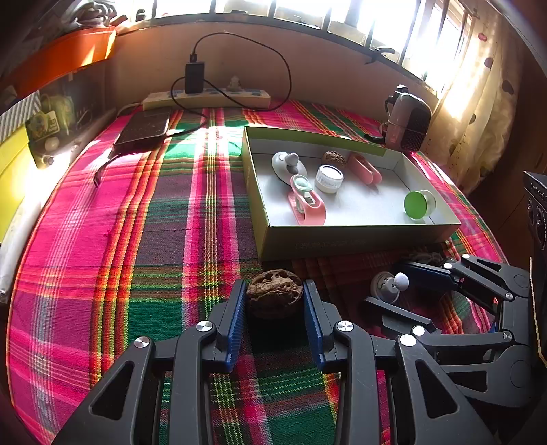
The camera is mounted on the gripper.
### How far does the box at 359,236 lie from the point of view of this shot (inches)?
5.5 in

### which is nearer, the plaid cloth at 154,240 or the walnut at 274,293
the walnut

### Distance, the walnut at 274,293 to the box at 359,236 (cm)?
7.6 cm

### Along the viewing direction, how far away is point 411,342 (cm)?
6.2 cm

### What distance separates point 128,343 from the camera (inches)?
3.5 in

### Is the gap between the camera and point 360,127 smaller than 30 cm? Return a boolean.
false

